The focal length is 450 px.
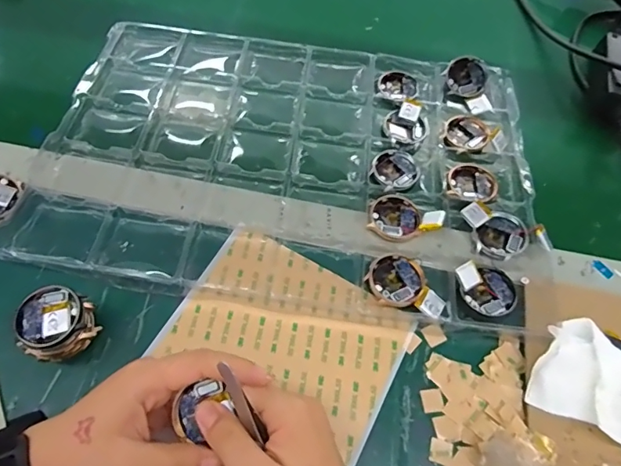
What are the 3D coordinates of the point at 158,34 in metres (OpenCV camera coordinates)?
(-0.176, -0.231, 0.501)

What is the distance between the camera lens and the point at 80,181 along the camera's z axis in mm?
399

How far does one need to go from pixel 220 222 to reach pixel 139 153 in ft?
0.35

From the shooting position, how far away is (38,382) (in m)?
0.33

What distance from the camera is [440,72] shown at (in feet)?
1.63

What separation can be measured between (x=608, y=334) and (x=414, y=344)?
149 millimetres

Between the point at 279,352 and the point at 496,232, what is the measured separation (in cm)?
21.5

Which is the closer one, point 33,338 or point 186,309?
point 33,338

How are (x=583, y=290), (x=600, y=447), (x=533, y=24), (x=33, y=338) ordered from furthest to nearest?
(x=533, y=24)
(x=583, y=290)
(x=600, y=447)
(x=33, y=338)

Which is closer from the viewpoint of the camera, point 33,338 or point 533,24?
point 33,338

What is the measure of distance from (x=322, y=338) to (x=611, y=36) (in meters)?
0.48

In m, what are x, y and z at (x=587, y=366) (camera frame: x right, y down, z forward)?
(0.200, 0.096, 0.350)

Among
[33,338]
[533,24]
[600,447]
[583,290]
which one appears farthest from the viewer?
[533,24]

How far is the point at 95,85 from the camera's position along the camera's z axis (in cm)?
44.9

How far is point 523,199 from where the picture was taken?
1.375ft

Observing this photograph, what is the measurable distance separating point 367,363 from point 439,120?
259 millimetres

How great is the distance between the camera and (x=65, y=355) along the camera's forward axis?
0.32m

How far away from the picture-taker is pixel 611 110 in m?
0.47

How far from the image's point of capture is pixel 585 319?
1.202 ft

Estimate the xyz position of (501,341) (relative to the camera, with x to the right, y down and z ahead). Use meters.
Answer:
(0.148, 0.083, 0.371)

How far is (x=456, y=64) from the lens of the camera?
491mm

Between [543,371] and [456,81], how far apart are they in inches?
11.95

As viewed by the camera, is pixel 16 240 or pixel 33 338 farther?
pixel 16 240
